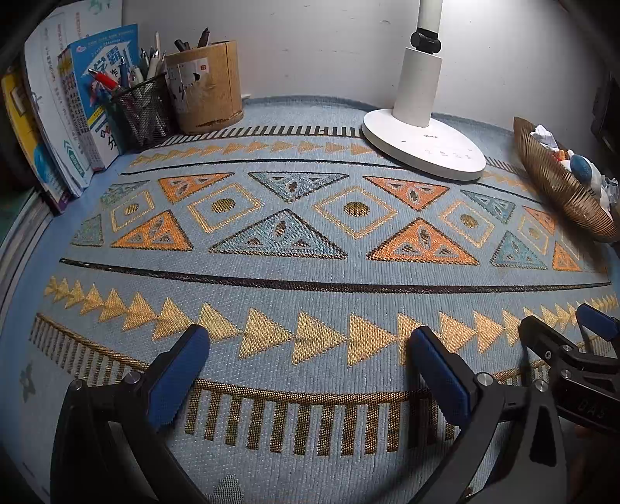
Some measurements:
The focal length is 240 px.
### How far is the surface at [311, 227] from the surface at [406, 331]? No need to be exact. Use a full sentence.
A string stretched from the surface at [311, 227] to the surface at [406, 331] would measure 89 millimeters.

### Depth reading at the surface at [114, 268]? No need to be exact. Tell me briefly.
The surface at [114, 268] is at a depth of 137 millimeters.

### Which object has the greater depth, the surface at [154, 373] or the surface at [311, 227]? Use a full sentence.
Given the surface at [154, 373] and the surface at [311, 227], the farther one from the lens is the surface at [311, 227].

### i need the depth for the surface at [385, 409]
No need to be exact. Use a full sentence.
From the viewpoint of this photo, the surface at [385, 409] is 92 millimeters away.

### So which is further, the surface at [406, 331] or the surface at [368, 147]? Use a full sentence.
Between the surface at [368, 147] and the surface at [406, 331], the one that lies farther from the camera is the surface at [368, 147].

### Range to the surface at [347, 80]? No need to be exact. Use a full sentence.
Relative to the camera, the surface at [347, 80] sits at a depth of 271 millimeters.

